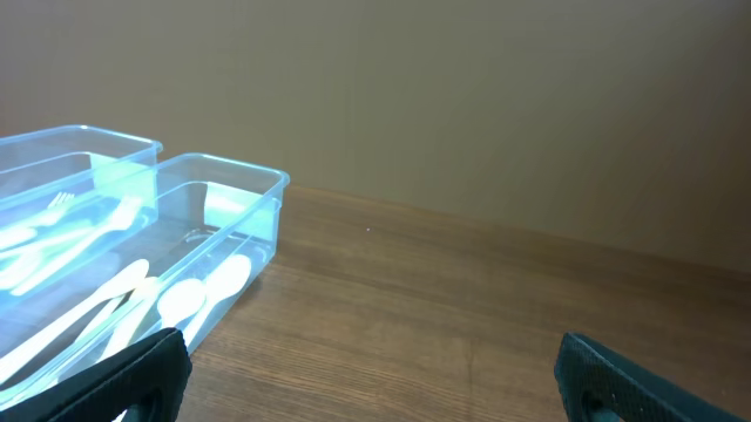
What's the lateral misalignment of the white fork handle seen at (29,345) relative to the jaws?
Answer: 0.254 metres left to line up with the white fork handle seen at (29,345).
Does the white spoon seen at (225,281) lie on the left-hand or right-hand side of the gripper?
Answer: I'm going with left.
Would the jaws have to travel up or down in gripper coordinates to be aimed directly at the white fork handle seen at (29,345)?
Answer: In the end effector's frame, pointing straight at the white fork handle seen at (29,345) requires the gripper to move down.
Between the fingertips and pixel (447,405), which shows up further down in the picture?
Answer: Pixel (447,405) is further down in the picture.
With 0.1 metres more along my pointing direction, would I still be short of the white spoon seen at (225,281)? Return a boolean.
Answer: true
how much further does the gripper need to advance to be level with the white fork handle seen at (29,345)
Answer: 0.139 metres along the approach axis.
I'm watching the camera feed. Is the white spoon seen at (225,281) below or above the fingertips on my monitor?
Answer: In the picture, the white spoon seen at (225,281) is above the fingertips.
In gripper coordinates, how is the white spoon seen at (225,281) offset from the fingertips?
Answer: In the end effector's own frame, reaching the white spoon seen at (225,281) takes a move of 0.145 metres left, 0.148 metres down and 0.237 metres forward.
